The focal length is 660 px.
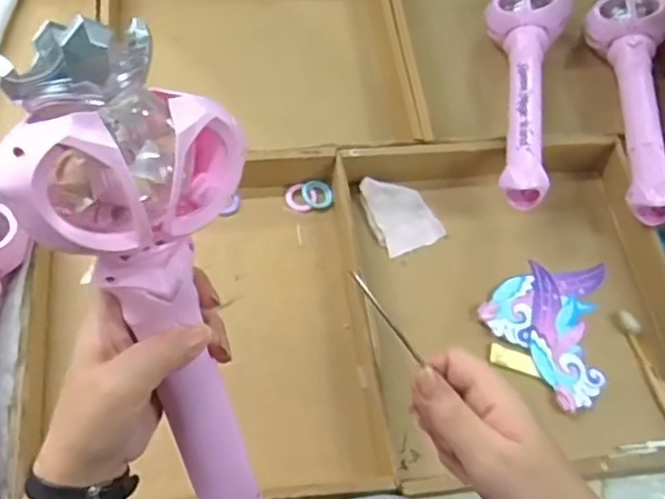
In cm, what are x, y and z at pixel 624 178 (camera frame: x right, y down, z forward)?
(34.5, -8.5, 82.9)

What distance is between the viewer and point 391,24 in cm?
88.2

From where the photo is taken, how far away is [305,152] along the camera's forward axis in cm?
78.4

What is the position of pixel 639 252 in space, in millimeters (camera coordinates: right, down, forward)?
(351, 3, 804)

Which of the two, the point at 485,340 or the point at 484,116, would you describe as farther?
the point at 484,116

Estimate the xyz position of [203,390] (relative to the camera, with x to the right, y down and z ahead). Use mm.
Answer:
(-75, 80, 368)

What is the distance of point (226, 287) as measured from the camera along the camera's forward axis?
0.733 meters

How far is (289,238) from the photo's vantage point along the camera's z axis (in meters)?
0.768

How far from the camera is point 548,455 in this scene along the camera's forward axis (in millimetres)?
358

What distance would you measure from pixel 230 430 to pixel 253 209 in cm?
42.9

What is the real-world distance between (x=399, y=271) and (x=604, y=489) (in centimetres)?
30.2

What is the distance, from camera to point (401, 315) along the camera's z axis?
0.752 metres

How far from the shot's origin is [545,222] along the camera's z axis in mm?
792

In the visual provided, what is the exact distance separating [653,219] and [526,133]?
0.573 feet

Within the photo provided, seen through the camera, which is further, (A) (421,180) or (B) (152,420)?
(A) (421,180)

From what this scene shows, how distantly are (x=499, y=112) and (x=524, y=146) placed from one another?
114 mm

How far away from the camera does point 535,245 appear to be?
796mm

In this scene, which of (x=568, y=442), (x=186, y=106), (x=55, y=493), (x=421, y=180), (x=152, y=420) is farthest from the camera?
(x=421, y=180)

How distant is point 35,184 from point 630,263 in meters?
0.723

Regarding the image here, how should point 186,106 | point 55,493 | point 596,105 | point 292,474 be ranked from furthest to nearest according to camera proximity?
point 596,105, point 292,474, point 55,493, point 186,106

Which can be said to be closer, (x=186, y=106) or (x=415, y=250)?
(x=186, y=106)

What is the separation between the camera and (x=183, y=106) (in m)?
0.291

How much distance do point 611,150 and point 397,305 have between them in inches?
13.09
